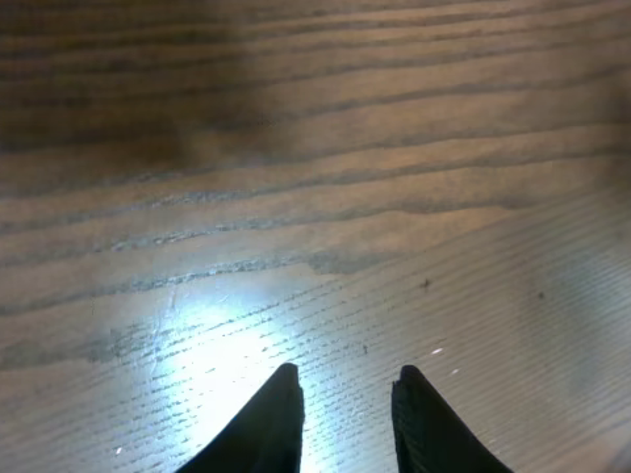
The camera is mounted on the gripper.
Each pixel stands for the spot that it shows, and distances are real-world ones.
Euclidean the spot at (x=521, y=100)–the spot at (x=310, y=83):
0.10m
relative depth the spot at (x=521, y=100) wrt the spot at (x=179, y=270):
0.03m
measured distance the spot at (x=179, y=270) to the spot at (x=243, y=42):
0.08m
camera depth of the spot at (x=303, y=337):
0.17m
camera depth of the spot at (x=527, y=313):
0.21m
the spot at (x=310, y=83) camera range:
0.15m
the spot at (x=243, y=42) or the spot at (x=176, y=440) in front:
The spot at (x=243, y=42)
